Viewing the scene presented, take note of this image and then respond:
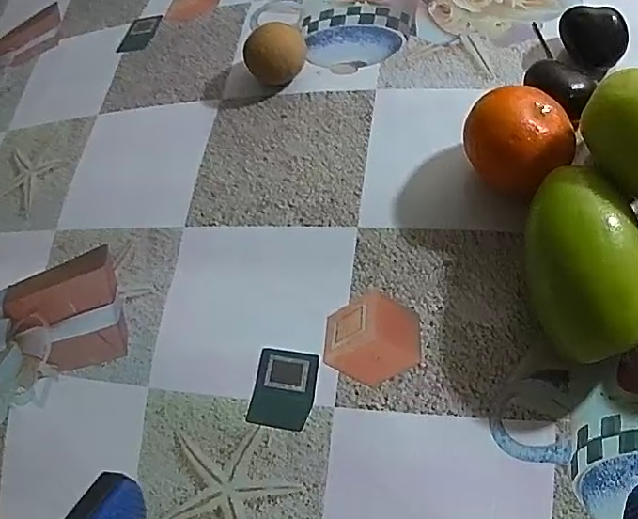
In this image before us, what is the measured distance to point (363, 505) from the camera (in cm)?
15.7

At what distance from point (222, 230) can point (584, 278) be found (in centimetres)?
12.8

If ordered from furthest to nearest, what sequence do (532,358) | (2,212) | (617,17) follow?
(2,212) > (617,17) > (532,358)

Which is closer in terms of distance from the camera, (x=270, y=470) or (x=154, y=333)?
(x=270, y=470)

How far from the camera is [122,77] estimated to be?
265 mm

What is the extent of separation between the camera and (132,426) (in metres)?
0.19

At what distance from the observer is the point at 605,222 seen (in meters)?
0.14

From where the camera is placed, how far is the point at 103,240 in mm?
225

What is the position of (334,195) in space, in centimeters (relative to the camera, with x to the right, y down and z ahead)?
(0.6, -2.3, 20.5)

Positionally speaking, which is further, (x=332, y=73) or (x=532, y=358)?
(x=332, y=73)

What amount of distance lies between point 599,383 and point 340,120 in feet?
0.44

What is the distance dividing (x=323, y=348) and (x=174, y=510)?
73 mm

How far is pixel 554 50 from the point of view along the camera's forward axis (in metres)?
0.21

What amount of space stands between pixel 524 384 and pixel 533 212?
5.1cm

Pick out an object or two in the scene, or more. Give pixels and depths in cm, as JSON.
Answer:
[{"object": "tabletop", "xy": [275, 173], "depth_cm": 21.5}]

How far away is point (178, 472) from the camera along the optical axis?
6.94 inches

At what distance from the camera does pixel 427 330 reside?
0.18 m

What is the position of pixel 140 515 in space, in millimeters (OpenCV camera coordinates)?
(-38, 51, 105)
